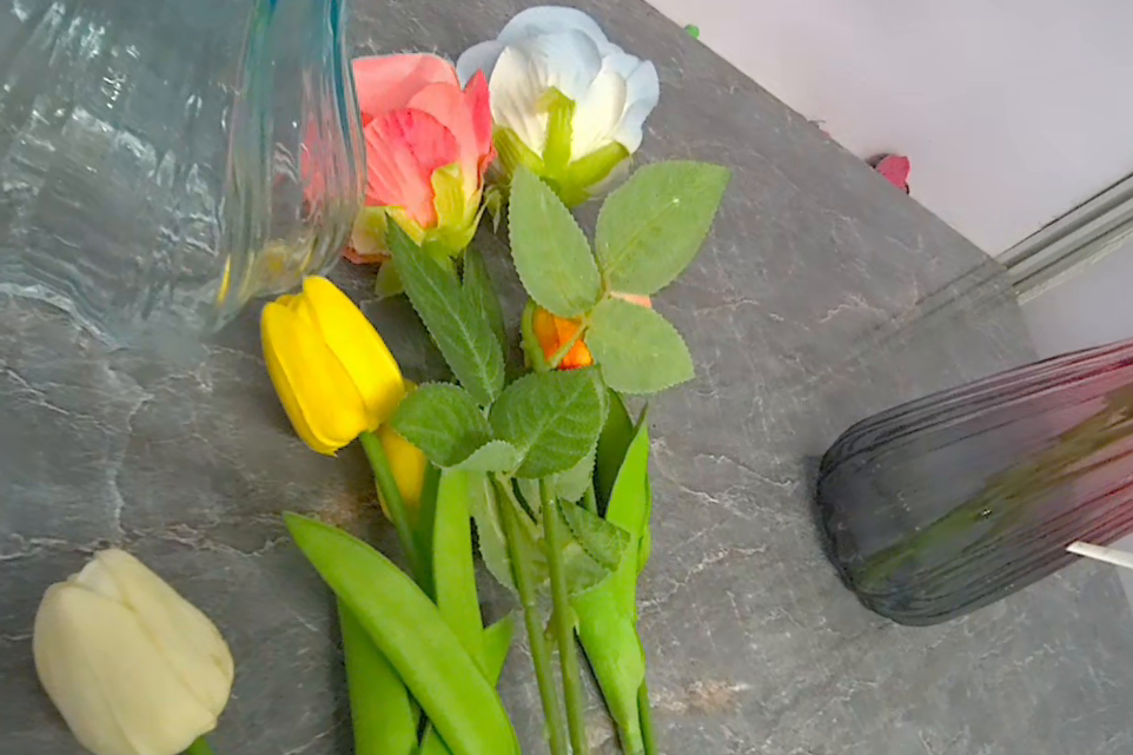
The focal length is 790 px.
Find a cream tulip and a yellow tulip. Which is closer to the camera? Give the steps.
Cream tulip: pixel (132, 660), depth: about 16.7 cm
Yellow tulip: pixel (337, 375), depth: about 21.6 cm
Depths: 16.7 < 21.6
Closer: cream tulip
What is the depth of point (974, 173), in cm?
70.1
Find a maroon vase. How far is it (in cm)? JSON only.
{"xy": [1035, 458], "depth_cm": 34.3}
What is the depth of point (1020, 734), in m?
0.458
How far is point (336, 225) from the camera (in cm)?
20.9
